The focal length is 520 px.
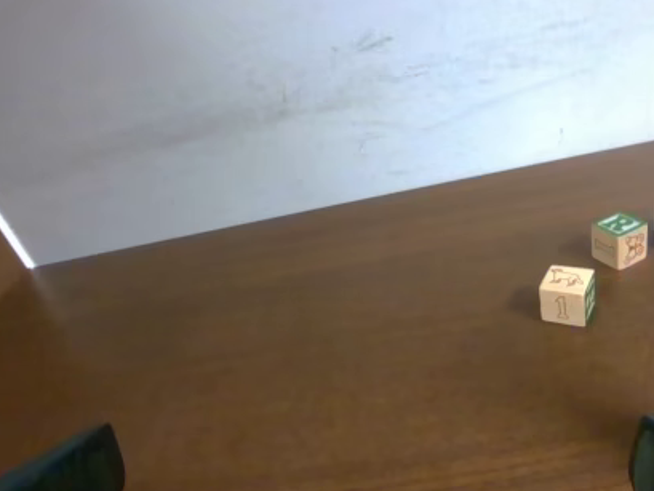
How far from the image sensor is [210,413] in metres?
0.376

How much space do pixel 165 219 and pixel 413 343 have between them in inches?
16.71

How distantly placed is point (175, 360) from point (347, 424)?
186 millimetres

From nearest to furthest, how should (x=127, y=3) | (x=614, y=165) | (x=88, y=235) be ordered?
(x=614, y=165) → (x=127, y=3) → (x=88, y=235)

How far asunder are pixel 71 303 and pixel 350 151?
0.361 m

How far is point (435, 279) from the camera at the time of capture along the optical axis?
441mm

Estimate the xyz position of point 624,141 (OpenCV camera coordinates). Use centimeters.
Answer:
(33.8, -11.9, 55.9)

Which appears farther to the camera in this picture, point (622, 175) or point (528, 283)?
point (622, 175)

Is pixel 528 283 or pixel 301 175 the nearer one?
pixel 528 283

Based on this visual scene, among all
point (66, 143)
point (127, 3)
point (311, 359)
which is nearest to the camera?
point (311, 359)

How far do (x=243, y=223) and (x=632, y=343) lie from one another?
0.480 metres

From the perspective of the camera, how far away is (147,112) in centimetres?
62.4

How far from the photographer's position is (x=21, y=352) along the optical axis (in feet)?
1.776

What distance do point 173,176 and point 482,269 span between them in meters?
0.402

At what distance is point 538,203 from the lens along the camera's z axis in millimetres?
505

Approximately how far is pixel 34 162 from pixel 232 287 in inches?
13.06

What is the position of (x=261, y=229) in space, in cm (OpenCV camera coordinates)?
(-7.7, -1.9, 64.4)

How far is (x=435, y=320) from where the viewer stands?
0.393 m

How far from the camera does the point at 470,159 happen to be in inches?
23.37

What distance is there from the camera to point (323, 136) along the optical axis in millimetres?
605

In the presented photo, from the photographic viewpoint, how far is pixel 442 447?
0.951 ft

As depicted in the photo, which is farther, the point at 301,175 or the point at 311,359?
the point at 301,175

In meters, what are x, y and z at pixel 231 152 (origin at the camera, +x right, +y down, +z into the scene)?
(-0.111, -0.109, 0.632)
